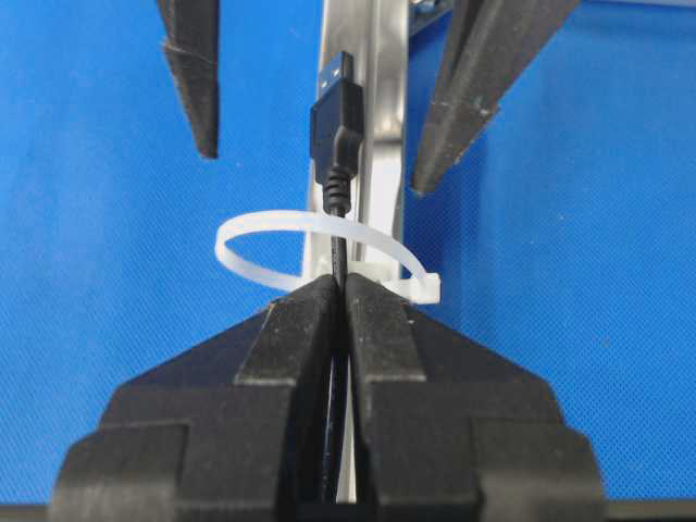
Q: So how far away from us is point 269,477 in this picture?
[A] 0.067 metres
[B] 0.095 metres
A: [A] 0.067 metres
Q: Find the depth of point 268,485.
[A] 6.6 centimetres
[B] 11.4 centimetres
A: [A] 6.6 centimetres
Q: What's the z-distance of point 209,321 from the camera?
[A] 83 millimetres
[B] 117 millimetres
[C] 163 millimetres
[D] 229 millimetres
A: [D] 229 millimetres
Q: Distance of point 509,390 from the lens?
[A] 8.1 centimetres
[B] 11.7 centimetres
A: [A] 8.1 centimetres
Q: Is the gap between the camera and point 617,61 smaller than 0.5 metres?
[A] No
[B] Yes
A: [B] Yes
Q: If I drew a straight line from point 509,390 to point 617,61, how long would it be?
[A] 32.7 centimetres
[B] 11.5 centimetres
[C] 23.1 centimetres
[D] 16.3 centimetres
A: [C] 23.1 centimetres
